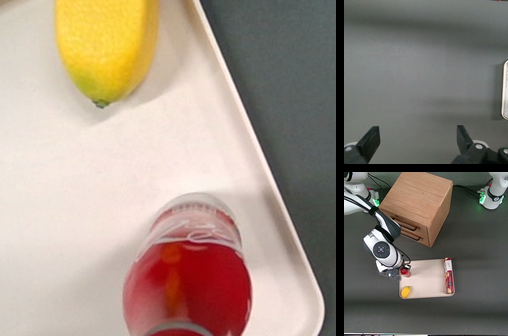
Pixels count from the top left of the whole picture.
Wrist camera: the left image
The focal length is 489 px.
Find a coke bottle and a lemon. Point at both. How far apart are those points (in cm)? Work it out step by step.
Coke bottle: pixel (186, 291), depth ~ 15.5 cm
Lemon: pixel (106, 14), depth ~ 22.5 cm
Offset in the image plane ~ 12.4 cm
Depth offset = 22.5 - 15.5 = 7.0 cm
Distance = sqrt(offset in the image plane**2 + depth offset**2) = sqrt(12.4**2 + 7.0**2) = 14.2 cm
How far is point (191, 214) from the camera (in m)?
0.227
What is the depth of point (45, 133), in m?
0.283
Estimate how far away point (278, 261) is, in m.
0.296
